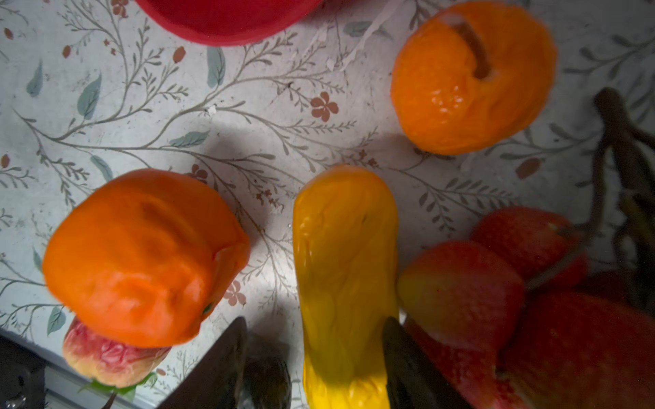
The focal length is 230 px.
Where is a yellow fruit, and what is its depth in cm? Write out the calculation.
Position in the image: (344, 255)
Opposite edges: (297, 287), (395, 287)
Span in pixels = 395 - 297 = 98 px
Physical span: about 3.9 cm
Distance from the camera = focal length * physical span / span in pixels = 230 * 3.9 / 98 = 9.2 cm
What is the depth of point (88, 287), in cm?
8.2
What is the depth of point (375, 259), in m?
0.09
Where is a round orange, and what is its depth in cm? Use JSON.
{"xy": [471, 81], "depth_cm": 7.4}
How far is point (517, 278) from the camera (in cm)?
7.0
